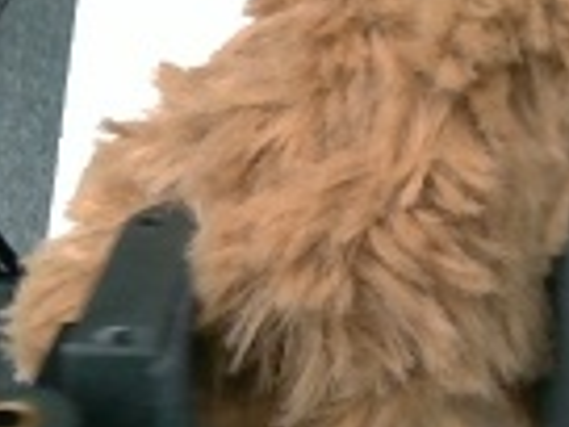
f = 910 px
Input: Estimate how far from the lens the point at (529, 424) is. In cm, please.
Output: 9.2 cm.
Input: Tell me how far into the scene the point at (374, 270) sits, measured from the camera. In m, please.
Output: 0.081 m.
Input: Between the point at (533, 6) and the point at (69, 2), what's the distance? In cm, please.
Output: 120.4 cm.
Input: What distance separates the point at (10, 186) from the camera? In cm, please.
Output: 107.9 cm.
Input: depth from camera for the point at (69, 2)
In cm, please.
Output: 121.1 cm.
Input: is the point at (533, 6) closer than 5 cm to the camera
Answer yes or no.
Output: No.
